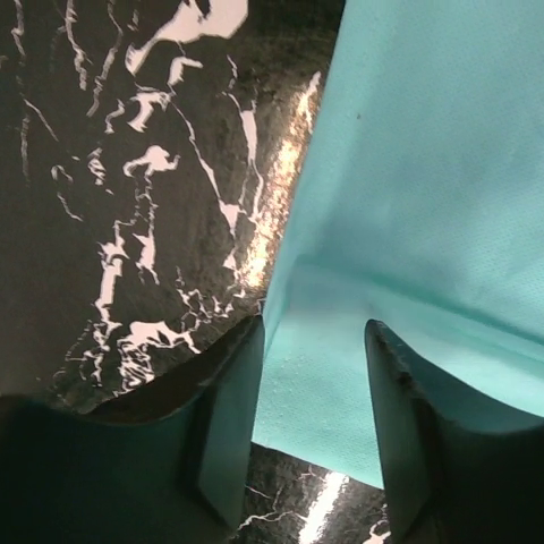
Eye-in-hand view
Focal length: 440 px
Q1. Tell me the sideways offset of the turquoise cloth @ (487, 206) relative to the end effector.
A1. right by 59mm

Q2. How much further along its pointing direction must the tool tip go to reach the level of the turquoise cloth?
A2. 34mm

